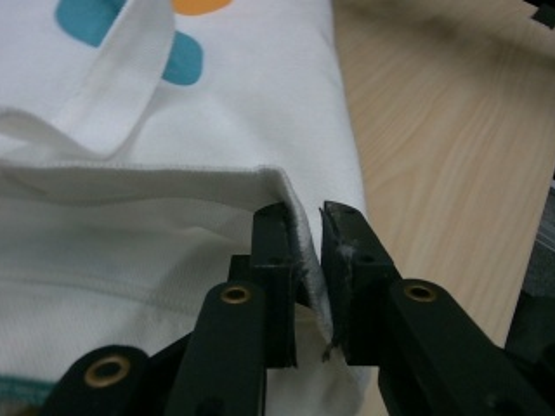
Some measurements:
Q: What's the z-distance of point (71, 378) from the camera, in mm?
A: 54mm.
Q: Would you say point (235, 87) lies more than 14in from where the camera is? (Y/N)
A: N.
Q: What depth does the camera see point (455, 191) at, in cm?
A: 18.9cm.
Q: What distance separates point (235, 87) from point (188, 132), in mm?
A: 39mm.
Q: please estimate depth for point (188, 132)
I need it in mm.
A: 167mm.
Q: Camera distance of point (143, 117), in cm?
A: 16.9cm.
